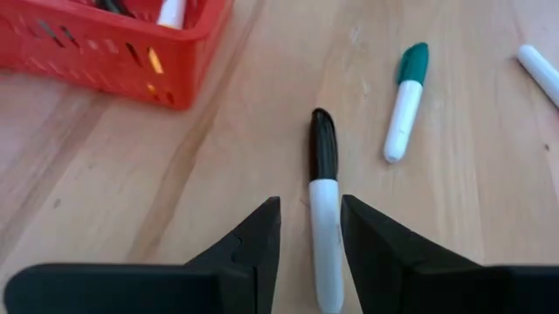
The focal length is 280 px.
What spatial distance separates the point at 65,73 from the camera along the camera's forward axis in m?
0.119

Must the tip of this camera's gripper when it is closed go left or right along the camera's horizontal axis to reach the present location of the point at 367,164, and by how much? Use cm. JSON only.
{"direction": "right", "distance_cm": 3.3}

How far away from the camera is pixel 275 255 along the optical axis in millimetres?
86

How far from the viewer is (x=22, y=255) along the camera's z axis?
0.327 feet

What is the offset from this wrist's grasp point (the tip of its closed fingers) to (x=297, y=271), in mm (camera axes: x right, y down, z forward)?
(-4, 28, 5)

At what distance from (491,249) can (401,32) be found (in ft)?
0.475

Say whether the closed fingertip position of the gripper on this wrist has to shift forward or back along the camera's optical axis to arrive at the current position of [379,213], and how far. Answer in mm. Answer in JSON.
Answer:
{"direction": "back", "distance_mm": 22}

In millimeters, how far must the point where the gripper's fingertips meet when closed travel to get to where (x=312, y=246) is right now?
22

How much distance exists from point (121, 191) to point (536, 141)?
0.228 m

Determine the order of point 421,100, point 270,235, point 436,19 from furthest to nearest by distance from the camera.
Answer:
point 436,19, point 421,100, point 270,235

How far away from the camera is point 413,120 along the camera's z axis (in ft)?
0.495

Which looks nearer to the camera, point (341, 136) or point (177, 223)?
point (177, 223)

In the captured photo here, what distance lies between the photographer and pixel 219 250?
6.4 centimetres

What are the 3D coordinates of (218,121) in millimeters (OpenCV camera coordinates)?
(-30, -18, 137)

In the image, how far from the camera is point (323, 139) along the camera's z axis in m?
0.134

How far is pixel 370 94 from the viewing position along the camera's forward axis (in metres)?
0.163

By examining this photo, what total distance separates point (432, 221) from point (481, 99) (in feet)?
0.319

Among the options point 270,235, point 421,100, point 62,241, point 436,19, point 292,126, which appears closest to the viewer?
point 270,235

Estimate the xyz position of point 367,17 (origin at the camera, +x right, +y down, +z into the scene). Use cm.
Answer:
(6.0, -9.8, 19.4)

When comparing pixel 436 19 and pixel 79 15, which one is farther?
pixel 436 19

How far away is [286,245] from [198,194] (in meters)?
0.043

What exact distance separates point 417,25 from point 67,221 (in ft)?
0.768

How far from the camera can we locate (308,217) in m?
0.125

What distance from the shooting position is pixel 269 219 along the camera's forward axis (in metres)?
0.082

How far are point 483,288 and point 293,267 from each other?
0.082 metres

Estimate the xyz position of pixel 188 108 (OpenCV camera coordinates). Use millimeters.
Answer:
(-44, -24, 134)
